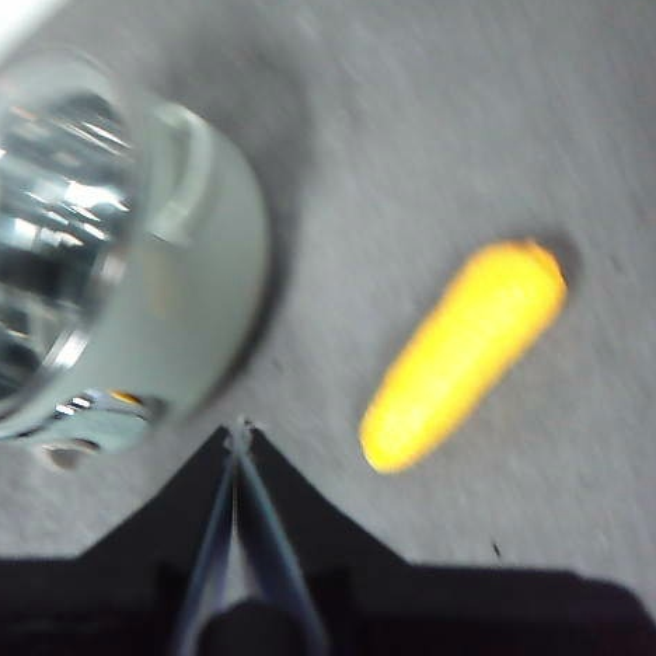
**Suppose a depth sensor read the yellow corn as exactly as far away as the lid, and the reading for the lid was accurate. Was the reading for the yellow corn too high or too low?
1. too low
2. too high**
2. too high

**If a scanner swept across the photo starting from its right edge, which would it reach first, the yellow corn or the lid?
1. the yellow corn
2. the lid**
1. the yellow corn

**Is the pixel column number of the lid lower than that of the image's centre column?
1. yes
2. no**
1. yes

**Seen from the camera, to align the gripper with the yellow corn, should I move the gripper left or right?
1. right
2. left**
1. right

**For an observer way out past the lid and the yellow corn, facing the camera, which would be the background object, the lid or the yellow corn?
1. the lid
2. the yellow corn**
2. the yellow corn

